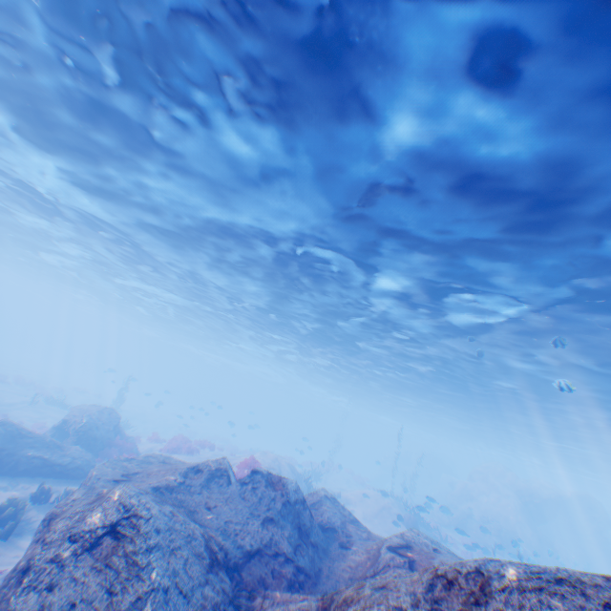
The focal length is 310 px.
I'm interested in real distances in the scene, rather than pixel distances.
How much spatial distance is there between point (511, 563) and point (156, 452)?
37.5 feet

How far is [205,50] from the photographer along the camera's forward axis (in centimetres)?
725

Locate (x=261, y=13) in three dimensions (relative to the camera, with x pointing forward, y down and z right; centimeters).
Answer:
(621, -593, -90)

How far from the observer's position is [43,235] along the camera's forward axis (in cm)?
2636

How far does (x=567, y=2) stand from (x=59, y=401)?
1543 inches

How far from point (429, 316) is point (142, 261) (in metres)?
20.7

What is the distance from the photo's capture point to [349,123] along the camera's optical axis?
7.68 m

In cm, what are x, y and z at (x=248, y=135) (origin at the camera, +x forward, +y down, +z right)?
(909, -507, -169)

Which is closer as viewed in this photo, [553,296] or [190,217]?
[553,296]

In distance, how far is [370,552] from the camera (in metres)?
7.15

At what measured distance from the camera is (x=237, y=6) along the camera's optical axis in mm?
6234

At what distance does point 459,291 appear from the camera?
12656mm

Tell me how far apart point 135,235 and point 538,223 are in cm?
2040

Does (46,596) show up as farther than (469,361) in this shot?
No

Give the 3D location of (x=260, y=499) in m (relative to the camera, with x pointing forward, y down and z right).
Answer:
(8.11, 5.16, -1.20)

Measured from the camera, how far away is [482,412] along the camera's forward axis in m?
29.9

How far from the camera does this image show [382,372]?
29.2 meters

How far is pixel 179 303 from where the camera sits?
31797 millimetres

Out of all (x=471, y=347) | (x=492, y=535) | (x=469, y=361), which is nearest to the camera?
(x=471, y=347)

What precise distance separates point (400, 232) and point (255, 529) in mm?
9649

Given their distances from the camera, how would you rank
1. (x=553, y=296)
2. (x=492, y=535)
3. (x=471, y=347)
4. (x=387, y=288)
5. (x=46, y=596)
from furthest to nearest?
(x=492, y=535) → (x=471, y=347) → (x=387, y=288) → (x=553, y=296) → (x=46, y=596)

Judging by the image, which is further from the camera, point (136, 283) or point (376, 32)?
point (136, 283)

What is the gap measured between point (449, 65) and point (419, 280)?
26.6ft
